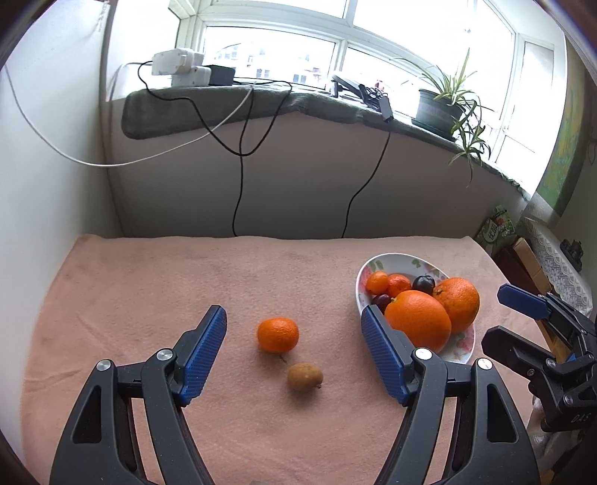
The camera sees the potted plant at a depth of 421 mm.
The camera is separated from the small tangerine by 184 mm.
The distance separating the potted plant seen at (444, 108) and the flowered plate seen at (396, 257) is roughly 474 mm.
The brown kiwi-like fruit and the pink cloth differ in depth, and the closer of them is the brown kiwi-like fruit.
